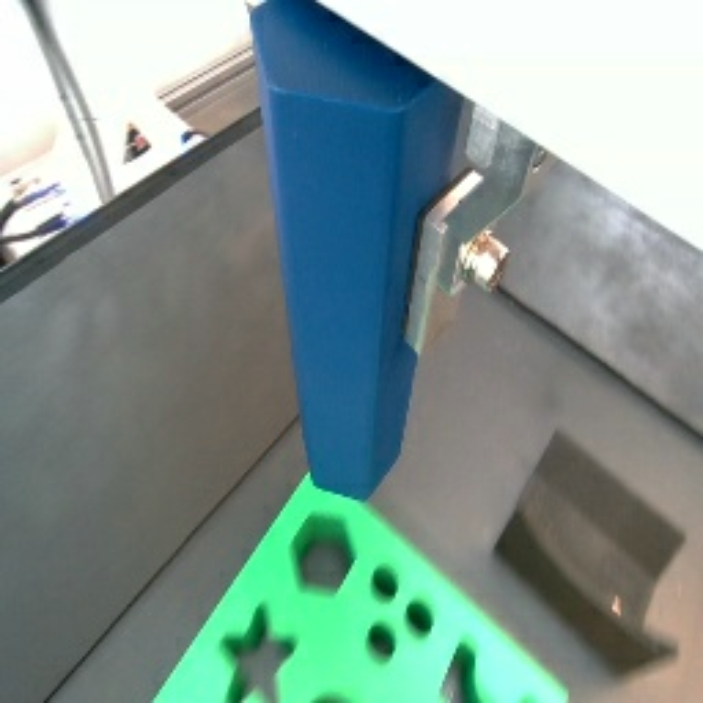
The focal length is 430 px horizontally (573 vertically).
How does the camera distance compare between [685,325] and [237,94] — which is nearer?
[685,325]

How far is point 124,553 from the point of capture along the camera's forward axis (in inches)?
14.31

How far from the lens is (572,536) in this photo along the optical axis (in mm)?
395

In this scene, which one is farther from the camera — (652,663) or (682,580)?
(682,580)

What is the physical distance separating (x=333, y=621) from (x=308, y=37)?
303mm

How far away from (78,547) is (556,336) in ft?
1.701

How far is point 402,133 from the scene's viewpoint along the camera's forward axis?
88 mm

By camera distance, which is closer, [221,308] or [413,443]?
[221,308]

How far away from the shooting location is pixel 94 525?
351 millimetres

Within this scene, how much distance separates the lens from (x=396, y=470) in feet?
1.420

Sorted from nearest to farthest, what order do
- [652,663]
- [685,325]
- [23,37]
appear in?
[652,663] → [685,325] → [23,37]

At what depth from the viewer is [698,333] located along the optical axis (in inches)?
17.53

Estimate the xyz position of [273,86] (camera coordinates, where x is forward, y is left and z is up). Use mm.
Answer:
(89, 15, 42)

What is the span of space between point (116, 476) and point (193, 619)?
0.369 ft

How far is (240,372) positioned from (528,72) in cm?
37.5

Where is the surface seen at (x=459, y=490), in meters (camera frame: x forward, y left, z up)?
(0.424, -0.115, -0.100)

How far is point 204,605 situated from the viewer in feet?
1.220

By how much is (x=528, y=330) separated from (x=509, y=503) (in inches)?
7.01

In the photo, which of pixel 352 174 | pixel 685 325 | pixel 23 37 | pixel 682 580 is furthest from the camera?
pixel 23 37

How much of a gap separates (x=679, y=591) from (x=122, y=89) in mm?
683

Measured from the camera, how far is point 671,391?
45.5cm

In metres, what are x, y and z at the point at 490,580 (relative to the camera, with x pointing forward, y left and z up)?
(0.382, -0.131, -0.152)

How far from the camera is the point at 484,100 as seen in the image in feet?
0.256
